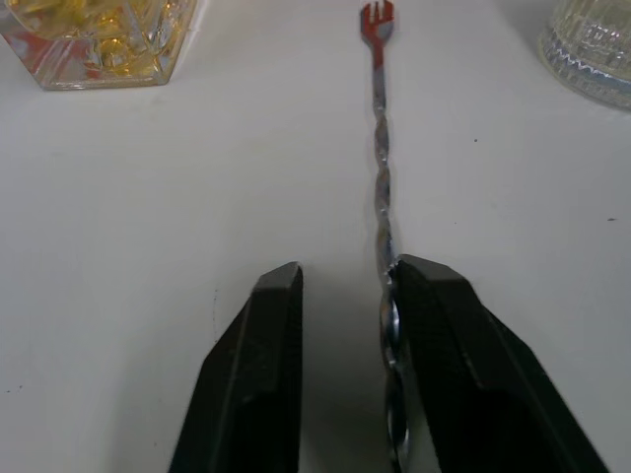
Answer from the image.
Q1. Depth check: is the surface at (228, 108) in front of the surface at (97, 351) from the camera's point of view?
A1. No.

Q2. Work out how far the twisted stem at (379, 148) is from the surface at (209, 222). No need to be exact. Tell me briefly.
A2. Straight line: 57 mm.

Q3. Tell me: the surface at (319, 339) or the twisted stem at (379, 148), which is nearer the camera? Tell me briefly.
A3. Closer: the surface at (319, 339)

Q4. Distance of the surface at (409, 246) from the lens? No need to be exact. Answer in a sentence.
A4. The camera is 105 mm from the surface at (409, 246).

